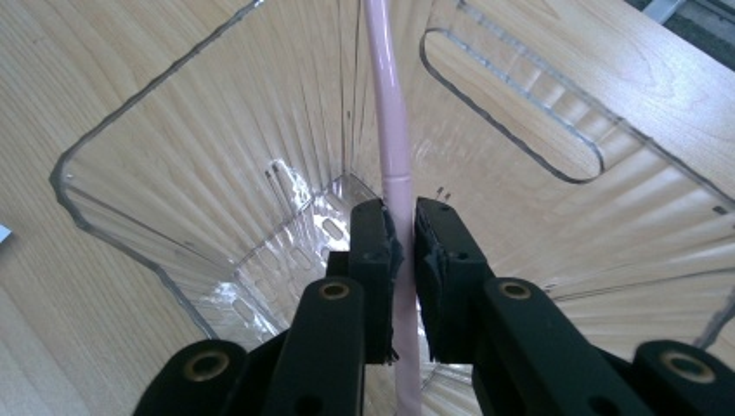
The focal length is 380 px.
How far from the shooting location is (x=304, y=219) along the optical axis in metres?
0.185

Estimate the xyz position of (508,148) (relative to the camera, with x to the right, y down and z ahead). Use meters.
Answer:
(0.078, -0.033, 0.204)

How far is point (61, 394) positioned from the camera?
0.154 m

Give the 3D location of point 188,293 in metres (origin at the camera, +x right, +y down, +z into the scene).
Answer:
(-0.080, 0.038, 0.170)

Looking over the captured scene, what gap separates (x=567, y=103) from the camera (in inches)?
8.49

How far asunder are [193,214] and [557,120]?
194mm

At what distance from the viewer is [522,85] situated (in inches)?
8.61

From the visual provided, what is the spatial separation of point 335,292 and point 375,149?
0.447 feet

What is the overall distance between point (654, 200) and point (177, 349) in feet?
0.577

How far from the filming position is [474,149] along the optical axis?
0.202 meters

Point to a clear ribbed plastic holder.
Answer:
(200, 163)

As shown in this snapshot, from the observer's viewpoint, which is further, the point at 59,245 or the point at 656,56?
the point at 656,56

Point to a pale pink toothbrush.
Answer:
(387, 104)

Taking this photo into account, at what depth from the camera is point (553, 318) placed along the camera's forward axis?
0.062 meters

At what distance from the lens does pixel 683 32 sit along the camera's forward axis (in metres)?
1.054

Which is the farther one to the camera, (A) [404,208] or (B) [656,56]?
(B) [656,56]

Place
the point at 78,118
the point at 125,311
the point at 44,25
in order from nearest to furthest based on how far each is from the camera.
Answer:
the point at 125,311 < the point at 78,118 < the point at 44,25

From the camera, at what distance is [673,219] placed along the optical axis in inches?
3.09

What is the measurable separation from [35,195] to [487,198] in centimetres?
22.5
